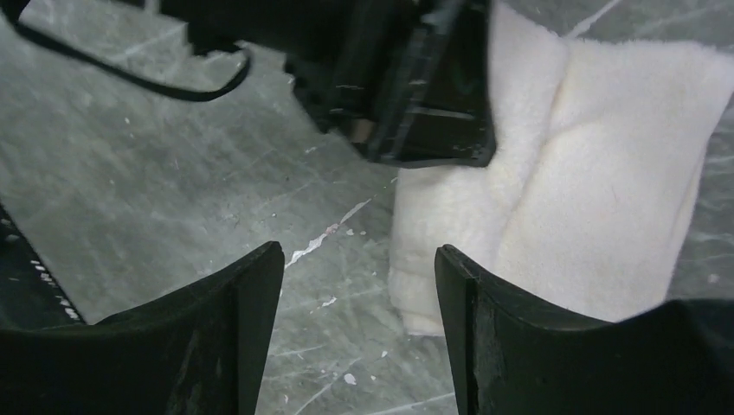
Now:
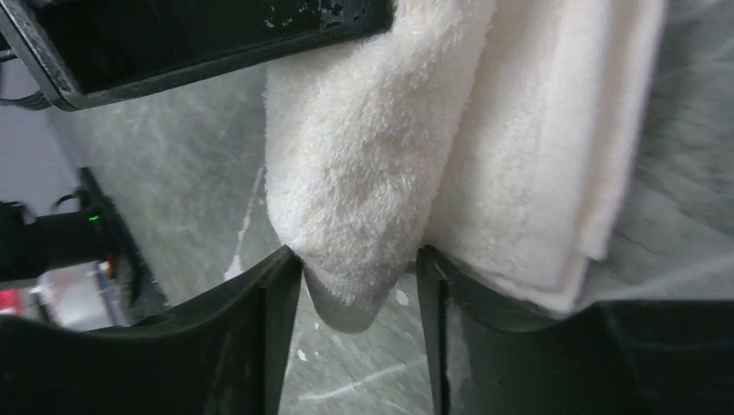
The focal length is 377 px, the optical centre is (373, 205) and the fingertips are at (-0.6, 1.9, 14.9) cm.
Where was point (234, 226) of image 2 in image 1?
[288, 243]
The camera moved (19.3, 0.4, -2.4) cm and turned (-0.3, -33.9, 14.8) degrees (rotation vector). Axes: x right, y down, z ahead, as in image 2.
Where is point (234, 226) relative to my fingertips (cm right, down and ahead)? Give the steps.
Same point in image 1: (288, 243)
Lens distortion: small
With the camera's turn undone = (288, 243) rotated by (0.3, 33.9, -14.8) degrees = (530, 234)
Shift in x = 530 − 234 = 296 px
Pixels from centre = 530 − 373 = 157 px
Depth = (focal length × move right − pixels from centre × move ahead) / shift = (377 × 19.3 − 157 × (-2.4)) / 296 = (7276.1 − (-376.8)) / 296 = 7652.9 / 296 = 25.9 cm
Right of the camera ≈ -9.7 cm
Down from the camera ≈ 1.5 cm
Offset = (right, down, depth) − fingertips = (-9.7, 1.5, 25.9) − (-0.6, 1.9, 14.9) = (-9.1, -0.4, 11.0) cm
Between the fingers? no
